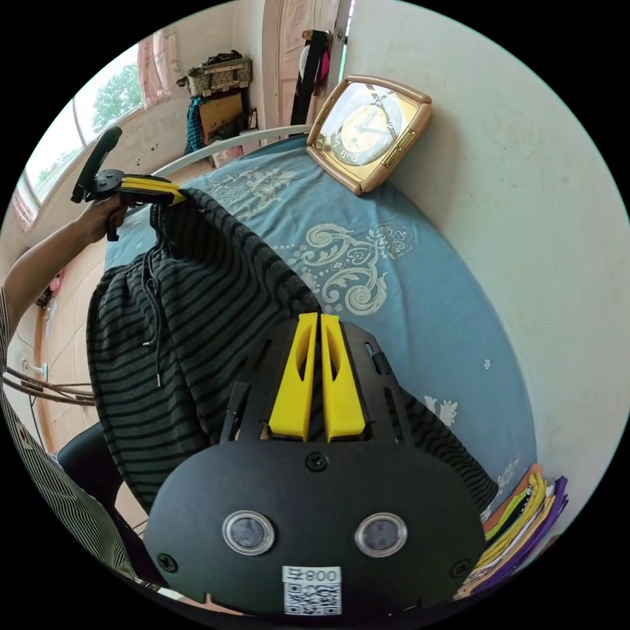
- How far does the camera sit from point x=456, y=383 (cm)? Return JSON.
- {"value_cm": 24.0}
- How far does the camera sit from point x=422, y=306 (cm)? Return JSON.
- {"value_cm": 27.8}
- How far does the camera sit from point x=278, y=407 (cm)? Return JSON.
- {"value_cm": 6.4}
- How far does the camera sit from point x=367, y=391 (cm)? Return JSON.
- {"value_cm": 7.1}
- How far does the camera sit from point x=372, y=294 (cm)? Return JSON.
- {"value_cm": 28.2}
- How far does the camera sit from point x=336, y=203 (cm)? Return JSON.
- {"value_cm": 34.7}
